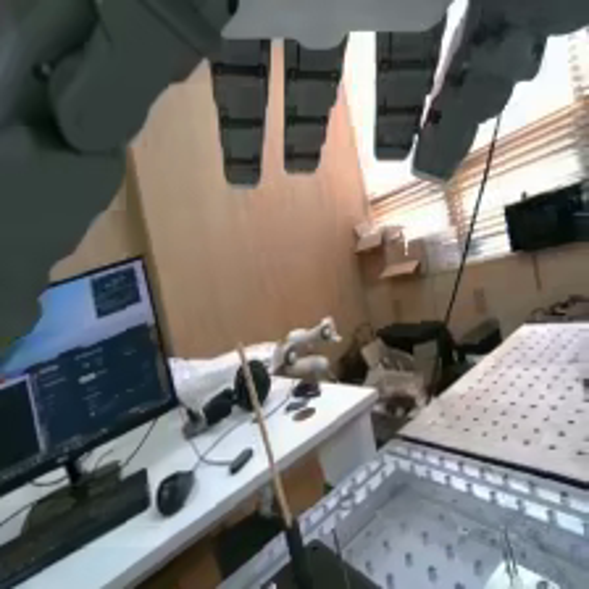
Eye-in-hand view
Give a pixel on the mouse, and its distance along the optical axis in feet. x=174, y=493, 2.1ft
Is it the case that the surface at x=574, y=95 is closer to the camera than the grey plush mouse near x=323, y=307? not in the image
